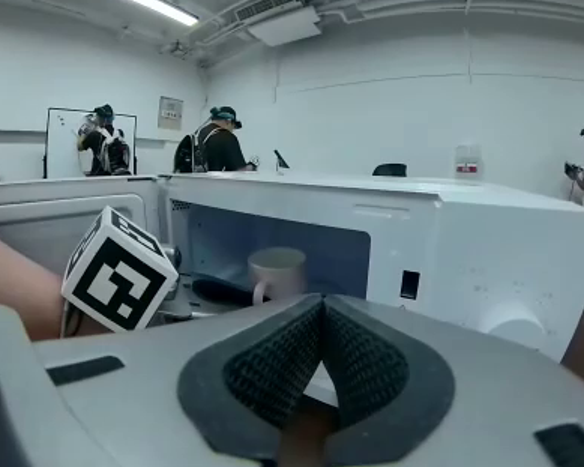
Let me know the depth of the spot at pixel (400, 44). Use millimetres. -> Roughly 1801 mm from the viewpoint.
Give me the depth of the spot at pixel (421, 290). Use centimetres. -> The spot at pixel (421, 290) sits about 14.1 cm away.
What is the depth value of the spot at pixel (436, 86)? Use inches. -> Approximately 68.2 in.
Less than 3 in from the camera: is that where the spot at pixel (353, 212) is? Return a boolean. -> False
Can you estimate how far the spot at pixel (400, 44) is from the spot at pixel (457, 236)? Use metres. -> It comes to 2.919 m.
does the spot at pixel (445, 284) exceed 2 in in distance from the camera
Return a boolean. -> True
